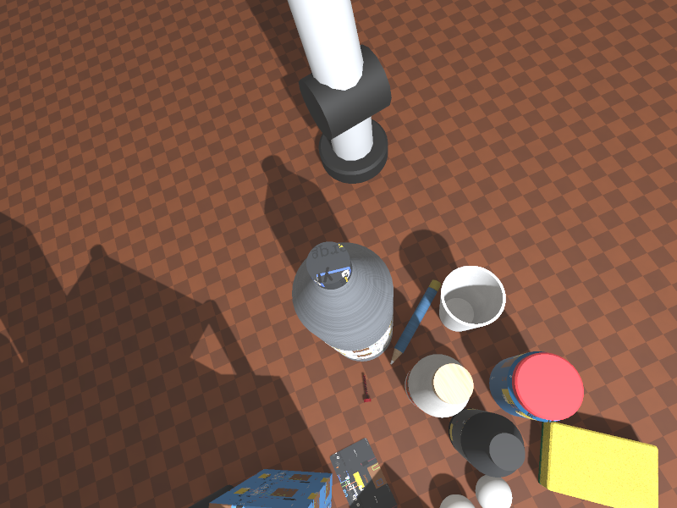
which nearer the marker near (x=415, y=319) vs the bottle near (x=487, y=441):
The bottle
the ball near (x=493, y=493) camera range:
44.1cm
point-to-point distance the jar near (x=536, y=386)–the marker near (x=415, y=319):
17.1cm
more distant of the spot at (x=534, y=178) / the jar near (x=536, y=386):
The spot at (x=534, y=178)
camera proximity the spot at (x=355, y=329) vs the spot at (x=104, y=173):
The spot at (x=355, y=329)
